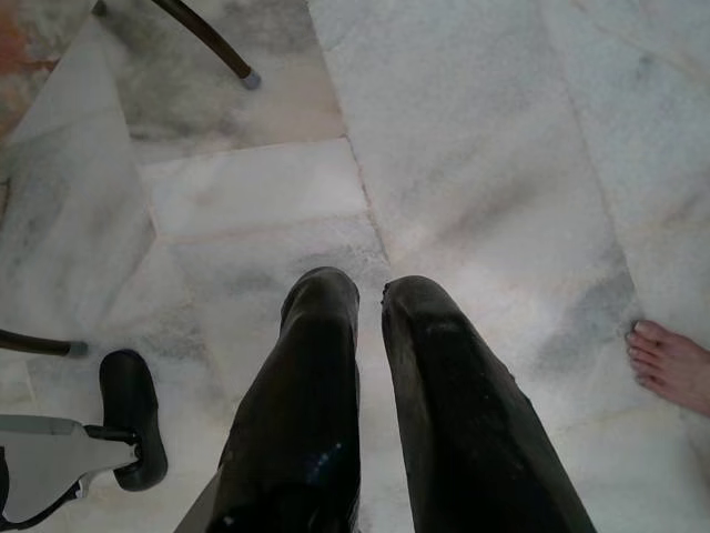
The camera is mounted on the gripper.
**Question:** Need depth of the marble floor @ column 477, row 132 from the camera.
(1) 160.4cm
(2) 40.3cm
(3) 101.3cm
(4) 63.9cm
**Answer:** (4) 63.9cm

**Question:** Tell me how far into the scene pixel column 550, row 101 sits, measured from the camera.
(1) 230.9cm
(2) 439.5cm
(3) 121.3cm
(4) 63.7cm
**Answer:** (4) 63.7cm

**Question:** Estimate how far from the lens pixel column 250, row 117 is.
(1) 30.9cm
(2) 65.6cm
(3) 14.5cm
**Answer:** (2) 65.6cm

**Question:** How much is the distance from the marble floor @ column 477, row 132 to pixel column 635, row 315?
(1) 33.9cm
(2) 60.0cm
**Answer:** (1) 33.9cm

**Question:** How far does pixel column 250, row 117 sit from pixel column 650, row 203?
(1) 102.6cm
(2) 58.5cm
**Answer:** (2) 58.5cm

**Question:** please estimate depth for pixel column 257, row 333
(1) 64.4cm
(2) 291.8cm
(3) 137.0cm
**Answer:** (1) 64.4cm

